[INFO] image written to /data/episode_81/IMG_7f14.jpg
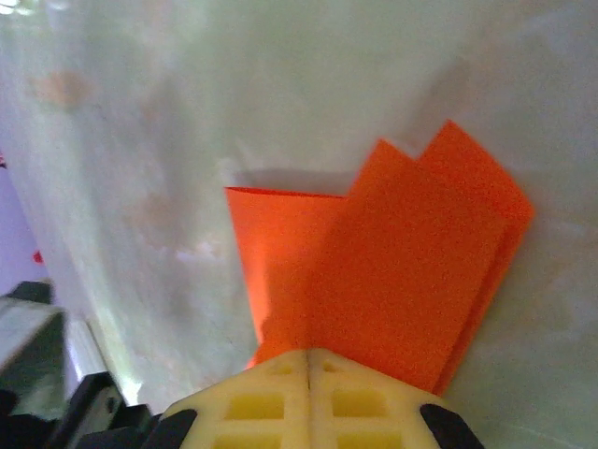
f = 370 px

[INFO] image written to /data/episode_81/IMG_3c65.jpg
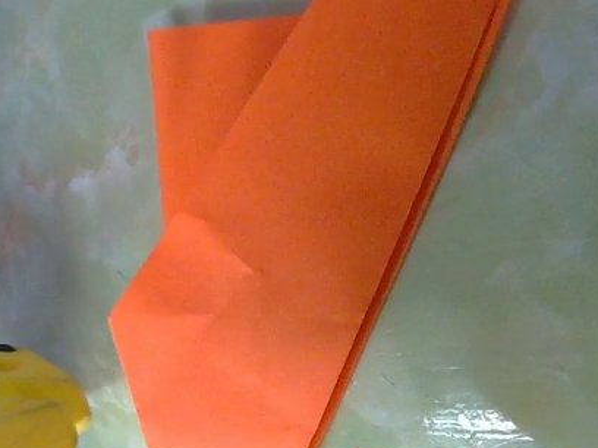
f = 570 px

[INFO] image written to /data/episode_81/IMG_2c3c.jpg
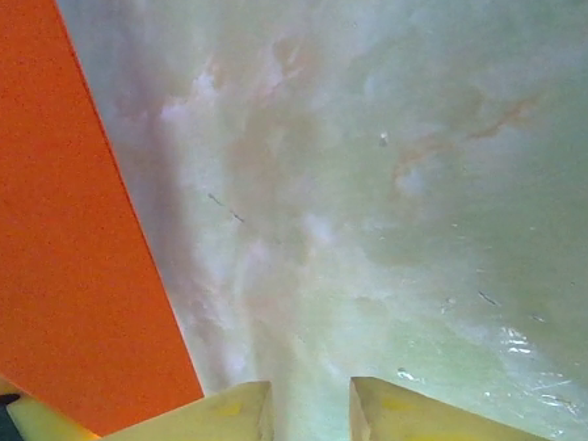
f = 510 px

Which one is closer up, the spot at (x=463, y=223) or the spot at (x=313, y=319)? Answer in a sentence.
From the camera's viewpoint, the closer of the spot at (x=463, y=223) and the spot at (x=313, y=319) is the spot at (x=463, y=223).

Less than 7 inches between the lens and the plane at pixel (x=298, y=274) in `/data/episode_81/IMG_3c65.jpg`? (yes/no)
Yes

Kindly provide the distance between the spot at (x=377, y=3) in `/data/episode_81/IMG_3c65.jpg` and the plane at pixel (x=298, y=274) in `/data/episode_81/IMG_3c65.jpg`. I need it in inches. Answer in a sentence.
The distance of the spot at (x=377, y=3) in `/data/episode_81/IMG_3c65.jpg` from the plane at pixel (x=298, y=274) in `/data/episode_81/IMG_3c65.jpg` is about 2.0 inches.

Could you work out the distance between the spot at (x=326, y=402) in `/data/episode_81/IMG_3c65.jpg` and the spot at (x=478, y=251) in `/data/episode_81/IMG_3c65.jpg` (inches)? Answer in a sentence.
The vector from the spot at (x=326, y=402) in `/data/episode_81/IMG_3c65.jpg` to the spot at (x=478, y=251) in `/data/episode_81/IMG_3c65.jpg` has a length of 1.9 inches.

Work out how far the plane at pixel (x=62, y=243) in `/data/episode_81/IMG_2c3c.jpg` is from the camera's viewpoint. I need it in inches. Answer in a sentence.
Relative to the camera, the plane at pixel (x=62, y=243) in `/data/episode_81/IMG_2c3c.jpg` sits at a depth of 5.6 inches.

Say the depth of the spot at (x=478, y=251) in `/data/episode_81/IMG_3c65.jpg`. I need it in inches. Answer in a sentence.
The spot at (x=478, y=251) in `/data/episode_81/IMG_3c65.jpg` appears at a camera distance of 3.8 inches.

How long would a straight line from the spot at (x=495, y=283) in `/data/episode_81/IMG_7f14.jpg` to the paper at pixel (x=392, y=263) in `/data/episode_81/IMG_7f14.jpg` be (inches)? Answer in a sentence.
A straight line from the spot at (x=495, y=283) in `/data/episode_81/IMG_7f14.jpg` to the paper at pixel (x=392, y=263) in `/data/episode_81/IMG_7f14.jpg` would be 0.7 inches long.

